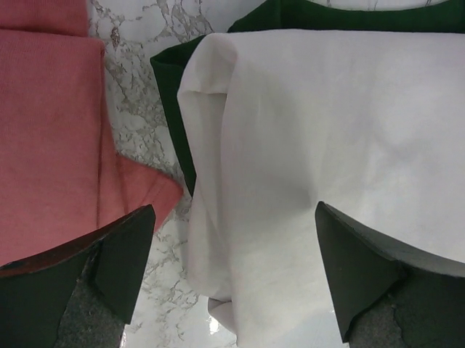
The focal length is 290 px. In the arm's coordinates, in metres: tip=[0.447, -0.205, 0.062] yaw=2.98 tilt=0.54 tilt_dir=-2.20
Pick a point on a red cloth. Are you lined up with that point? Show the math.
Red cloth: at (68, 185)
Going straight down, the gripper lands at: (233, 210)
Gap right in the picture ≈ -0.083 m
Gap up in the picture ≈ 0.013 m
Picture right, in the arm's axes = (cos(yaw), sin(yaw)) = (cos(2.98), sin(2.98)) = (-0.987, 0.161)
Picture up, in the arm's axes = (-sin(yaw), cos(yaw)) = (-0.161, -0.987)
Move = gap right × picture right + gap up × picture up = -0.083 × (-0.987, 0.161) + 0.013 × (-0.161, -0.987) = (0.080, -0.026) m
Goal = tip + move = (0.447, -0.205) + (0.080, -0.026) = (0.527, -0.231) m
Length of the move = √(0.080² + (-0.026)²) = 0.084 m
Lined up (within 0.02 m)? 0.084 ≥ 0.02, so no
